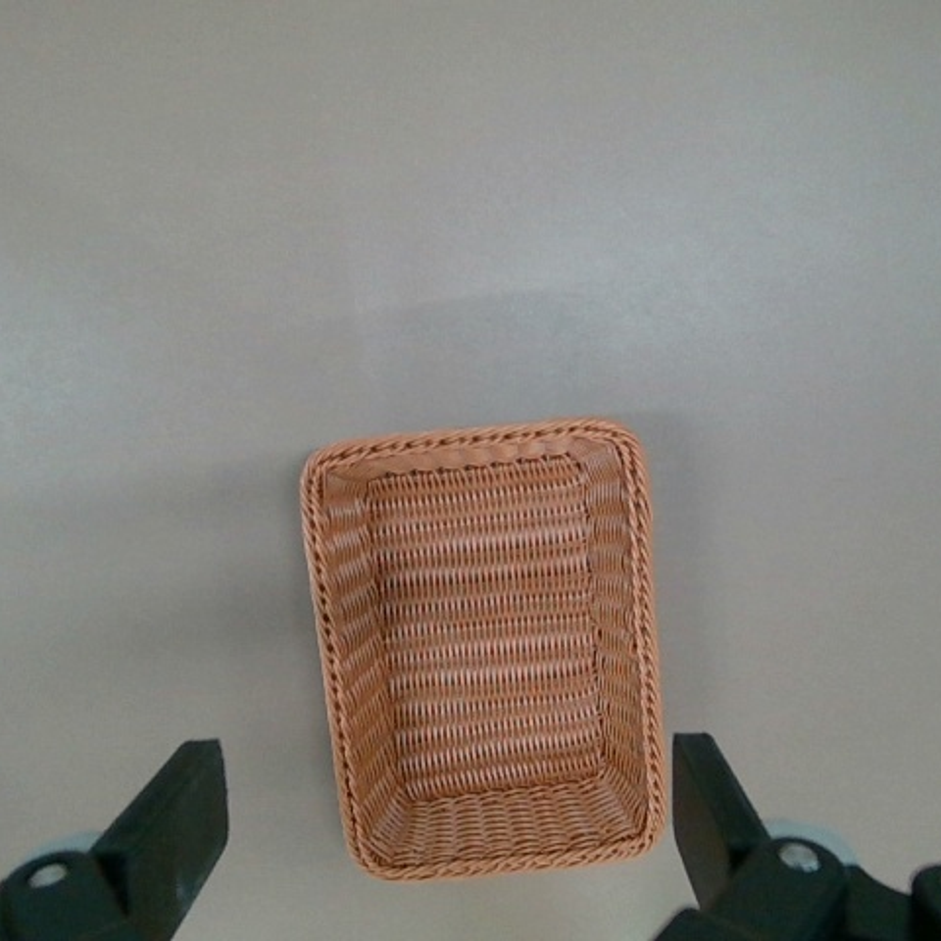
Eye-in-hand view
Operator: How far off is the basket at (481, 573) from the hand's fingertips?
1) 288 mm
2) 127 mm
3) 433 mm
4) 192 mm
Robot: 3) 433 mm
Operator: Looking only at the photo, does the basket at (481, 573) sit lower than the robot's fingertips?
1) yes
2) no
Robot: 2) no
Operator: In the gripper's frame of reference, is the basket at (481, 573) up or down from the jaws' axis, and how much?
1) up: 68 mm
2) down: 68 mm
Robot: 2) down: 68 mm
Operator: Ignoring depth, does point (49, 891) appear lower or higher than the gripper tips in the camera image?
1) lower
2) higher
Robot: 1) lower
